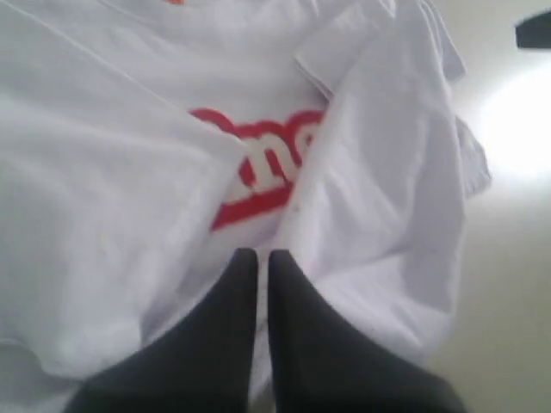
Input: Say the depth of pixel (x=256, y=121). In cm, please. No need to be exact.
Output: 31
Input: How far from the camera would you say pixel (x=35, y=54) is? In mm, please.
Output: 251
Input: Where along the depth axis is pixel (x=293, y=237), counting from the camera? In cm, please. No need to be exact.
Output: 26
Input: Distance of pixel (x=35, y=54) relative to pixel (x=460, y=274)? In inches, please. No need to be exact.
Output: 13
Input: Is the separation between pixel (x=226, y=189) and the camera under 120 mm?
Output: no
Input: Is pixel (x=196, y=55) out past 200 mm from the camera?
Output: yes
